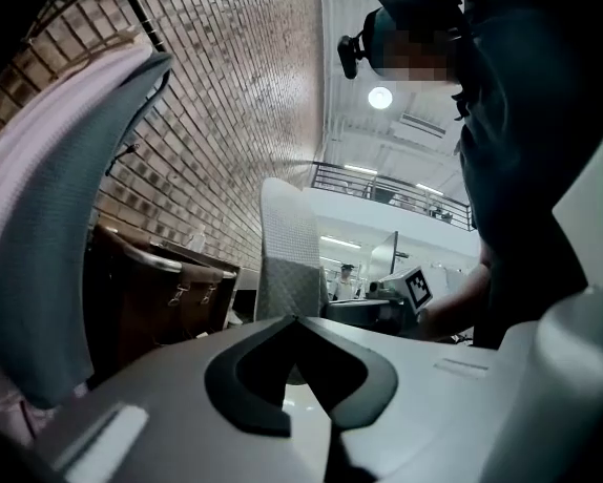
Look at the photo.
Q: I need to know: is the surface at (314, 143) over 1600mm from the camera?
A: Yes
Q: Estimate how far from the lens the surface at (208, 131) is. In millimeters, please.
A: 669mm
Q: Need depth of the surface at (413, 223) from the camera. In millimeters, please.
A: 3008mm
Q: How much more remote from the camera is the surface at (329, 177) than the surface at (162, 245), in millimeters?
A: 3008mm
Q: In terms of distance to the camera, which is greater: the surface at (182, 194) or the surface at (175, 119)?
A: The surface at (182, 194)
